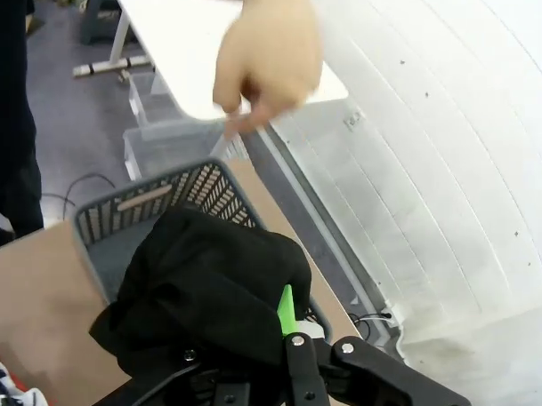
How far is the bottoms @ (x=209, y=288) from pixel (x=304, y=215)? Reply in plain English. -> As the crow flies, the bottoms @ (x=209, y=288) to pixel (x=304, y=215) is 5.8 ft.
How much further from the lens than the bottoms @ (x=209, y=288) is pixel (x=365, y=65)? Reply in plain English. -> The offset in depth of pixel (x=365, y=65) relative to the bottoms @ (x=209, y=288) is 4.2 ft.
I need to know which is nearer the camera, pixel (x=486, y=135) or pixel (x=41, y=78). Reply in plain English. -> The nearer to the camera, of pixel (x=486, y=135) and pixel (x=41, y=78), is pixel (x=486, y=135).
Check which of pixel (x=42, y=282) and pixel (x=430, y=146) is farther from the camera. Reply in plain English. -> Of pixel (x=42, y=282) and pixel (x=430, y=146), the more distant from the viewpoint is pixel (x=430, y=146).
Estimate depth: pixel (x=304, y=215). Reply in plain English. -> The camera is separated from pixel (x=304, y=215) by 6.1 ft.
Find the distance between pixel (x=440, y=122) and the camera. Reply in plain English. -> From where the picture was taken, pixel (x=440, y=122) is about 4.0 ft away.
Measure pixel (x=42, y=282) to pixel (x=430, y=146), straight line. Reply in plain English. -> The Euclidean distance from pixel (x=42, y=282) to pixel (x=430, y=146) measures 4.7 ft.
